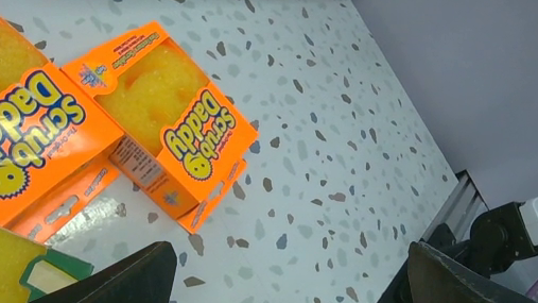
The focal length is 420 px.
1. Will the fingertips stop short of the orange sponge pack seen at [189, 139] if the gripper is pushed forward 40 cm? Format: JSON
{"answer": false}
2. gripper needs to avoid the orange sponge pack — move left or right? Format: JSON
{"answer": "right"}
